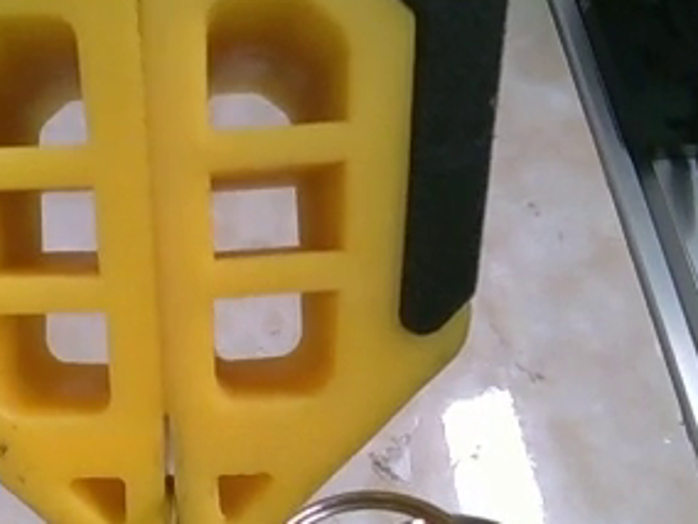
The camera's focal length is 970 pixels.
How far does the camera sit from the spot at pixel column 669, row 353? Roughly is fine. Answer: 367 millimeters
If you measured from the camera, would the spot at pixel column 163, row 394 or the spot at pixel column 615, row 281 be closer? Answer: The spot at pixel column 163, row 394
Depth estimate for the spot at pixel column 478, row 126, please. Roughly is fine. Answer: 75 millimeters
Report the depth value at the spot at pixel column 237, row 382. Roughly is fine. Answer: 84 millimeters
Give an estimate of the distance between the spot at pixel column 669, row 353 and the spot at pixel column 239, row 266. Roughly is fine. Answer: 316 millimeters
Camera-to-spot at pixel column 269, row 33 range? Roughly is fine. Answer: 76 millimeters
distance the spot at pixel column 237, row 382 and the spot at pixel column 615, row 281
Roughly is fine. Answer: 314 millimeters
